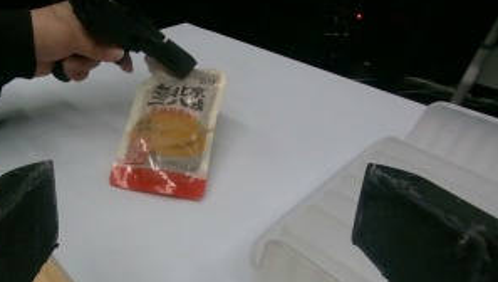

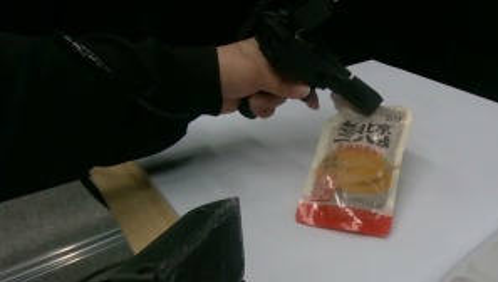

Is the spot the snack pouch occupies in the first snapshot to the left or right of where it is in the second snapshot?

Left

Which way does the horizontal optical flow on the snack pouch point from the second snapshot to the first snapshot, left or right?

Left

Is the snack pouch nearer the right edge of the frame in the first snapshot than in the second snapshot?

No

